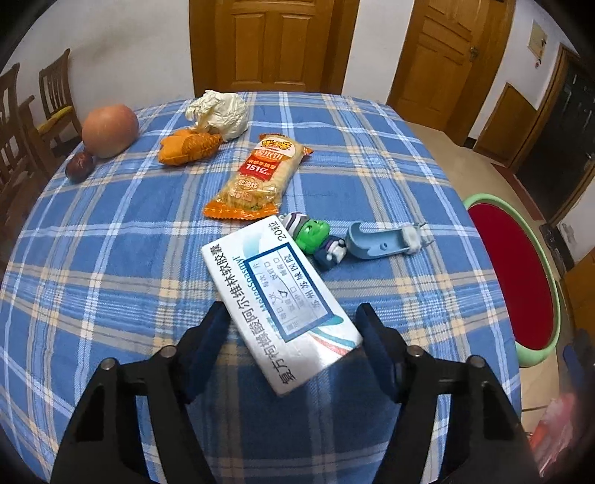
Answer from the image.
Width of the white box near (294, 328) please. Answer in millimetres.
Approximately 48mm.
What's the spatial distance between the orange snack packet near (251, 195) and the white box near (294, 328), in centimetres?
Approximately 9.2cm.
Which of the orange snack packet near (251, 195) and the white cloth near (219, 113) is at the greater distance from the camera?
The white cloth.
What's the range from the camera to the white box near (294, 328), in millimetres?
Approximately 102mm.
